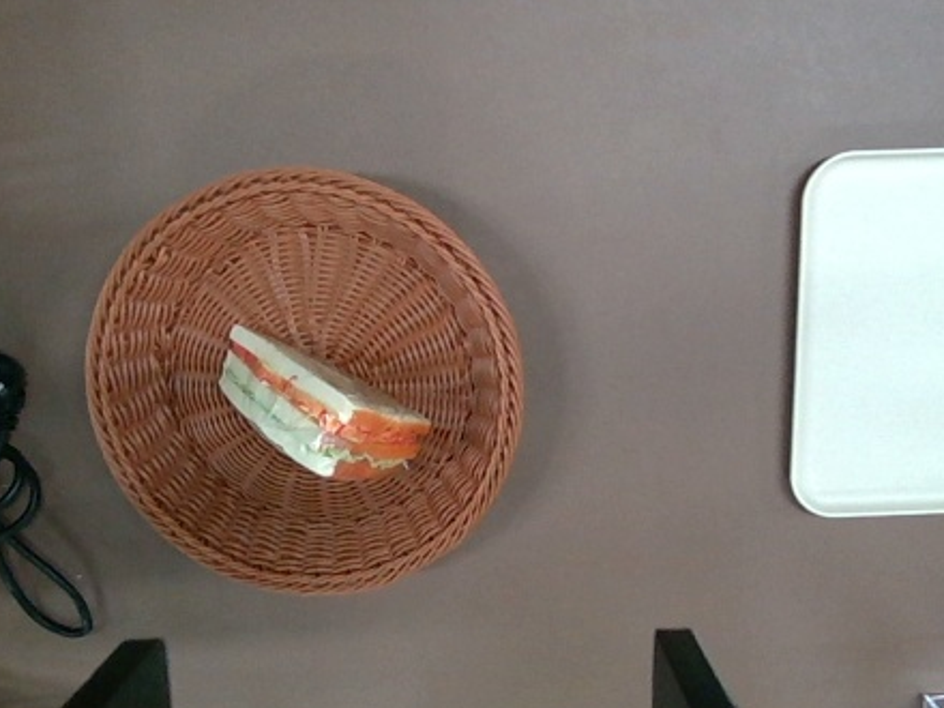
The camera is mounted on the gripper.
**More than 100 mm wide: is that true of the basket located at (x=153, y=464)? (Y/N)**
Y

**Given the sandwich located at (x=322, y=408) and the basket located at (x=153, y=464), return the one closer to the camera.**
sandwich

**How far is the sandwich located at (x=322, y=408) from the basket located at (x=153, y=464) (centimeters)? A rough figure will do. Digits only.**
17

